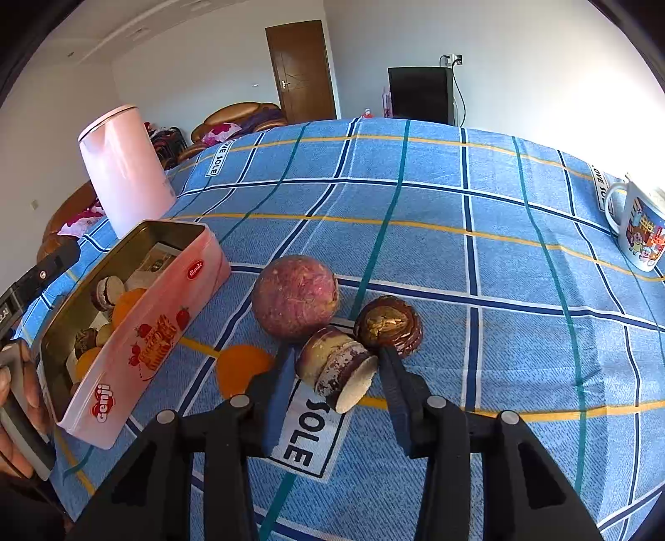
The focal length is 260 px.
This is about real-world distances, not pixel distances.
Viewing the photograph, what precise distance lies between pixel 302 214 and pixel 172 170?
0.439 metres

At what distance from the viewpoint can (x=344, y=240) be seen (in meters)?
0.215

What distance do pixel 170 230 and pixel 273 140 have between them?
223 mm

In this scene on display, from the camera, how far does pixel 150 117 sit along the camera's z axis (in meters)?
2.579

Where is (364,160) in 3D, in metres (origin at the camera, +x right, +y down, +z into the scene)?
(0.036, -0.158, 0.292)

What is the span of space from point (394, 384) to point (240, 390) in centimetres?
7.0

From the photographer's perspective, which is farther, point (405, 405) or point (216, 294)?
point (216, 294)

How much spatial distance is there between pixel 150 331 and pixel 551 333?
0.269 m

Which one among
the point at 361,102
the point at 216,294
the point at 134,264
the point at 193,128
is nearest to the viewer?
the point at 216,294

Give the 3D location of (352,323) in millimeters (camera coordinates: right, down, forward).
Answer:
(10, 23, 157)

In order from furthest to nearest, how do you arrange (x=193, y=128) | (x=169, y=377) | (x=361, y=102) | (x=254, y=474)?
(x=193, y=128)
(x=361, y=102)
(x=169, y=377)
(x=254, y=474)

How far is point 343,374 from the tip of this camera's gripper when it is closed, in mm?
25

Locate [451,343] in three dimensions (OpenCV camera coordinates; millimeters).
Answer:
(68, 34, 137)

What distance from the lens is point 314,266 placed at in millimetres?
137

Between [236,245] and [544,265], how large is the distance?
11.12 inches

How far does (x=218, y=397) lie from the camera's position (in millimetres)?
129

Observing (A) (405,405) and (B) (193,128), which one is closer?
(A) (405,405)

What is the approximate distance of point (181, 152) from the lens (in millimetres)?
2934

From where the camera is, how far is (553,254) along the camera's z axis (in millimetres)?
167

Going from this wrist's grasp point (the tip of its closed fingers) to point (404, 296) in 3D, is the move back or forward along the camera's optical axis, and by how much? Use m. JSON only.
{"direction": "forward", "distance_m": 0.037}

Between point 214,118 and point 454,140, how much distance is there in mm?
3798

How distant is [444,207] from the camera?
9.27 inches

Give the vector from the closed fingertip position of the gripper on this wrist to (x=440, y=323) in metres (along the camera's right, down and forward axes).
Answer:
(0.064, -0.014, 0.019)

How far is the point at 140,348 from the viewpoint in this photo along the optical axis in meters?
0.130

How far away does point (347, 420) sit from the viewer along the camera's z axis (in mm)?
116

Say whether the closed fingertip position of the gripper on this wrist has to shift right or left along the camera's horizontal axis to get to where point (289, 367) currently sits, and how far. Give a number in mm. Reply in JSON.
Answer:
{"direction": "left", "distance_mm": 21}

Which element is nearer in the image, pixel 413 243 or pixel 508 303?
pixel 508 303
